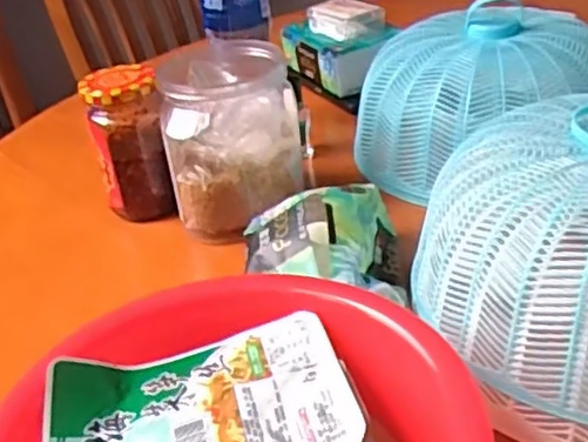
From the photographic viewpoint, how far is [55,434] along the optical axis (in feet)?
1.237

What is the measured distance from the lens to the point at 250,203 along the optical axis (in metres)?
0.596

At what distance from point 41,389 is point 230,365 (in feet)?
0.325

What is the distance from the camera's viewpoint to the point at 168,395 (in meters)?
0.393

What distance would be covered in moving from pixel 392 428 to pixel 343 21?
543 mm

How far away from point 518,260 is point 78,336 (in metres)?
0.242

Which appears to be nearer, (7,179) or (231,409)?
(231,409)

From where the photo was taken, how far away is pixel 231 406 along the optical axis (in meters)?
0.371

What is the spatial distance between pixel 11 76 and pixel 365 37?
24.69 inches

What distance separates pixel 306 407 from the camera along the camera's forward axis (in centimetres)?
36.5

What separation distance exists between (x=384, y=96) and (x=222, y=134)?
150mm

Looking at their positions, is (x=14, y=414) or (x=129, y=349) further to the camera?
(x=129, y=349)

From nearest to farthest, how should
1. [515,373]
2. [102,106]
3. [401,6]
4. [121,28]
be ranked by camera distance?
[515,373]
[102,106]
[121,28]
[401,6]

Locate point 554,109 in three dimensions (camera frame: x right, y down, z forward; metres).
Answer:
(0.163, -0.069, 0.481)

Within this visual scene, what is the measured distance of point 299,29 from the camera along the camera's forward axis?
86.6 cm

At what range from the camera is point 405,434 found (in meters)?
0.387

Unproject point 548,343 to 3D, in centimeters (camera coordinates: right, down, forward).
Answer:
(13.0, 6.3, 39.2)

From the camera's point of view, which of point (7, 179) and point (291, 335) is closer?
point (291, 335)

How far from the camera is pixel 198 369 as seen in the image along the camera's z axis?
41.2 cm

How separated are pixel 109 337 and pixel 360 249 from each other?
6.66 inches

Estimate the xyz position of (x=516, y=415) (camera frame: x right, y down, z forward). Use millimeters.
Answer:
(120, 104, 411)

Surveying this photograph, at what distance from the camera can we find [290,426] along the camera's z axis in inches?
14.09

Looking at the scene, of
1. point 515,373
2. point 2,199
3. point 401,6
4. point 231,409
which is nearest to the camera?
point 231,409
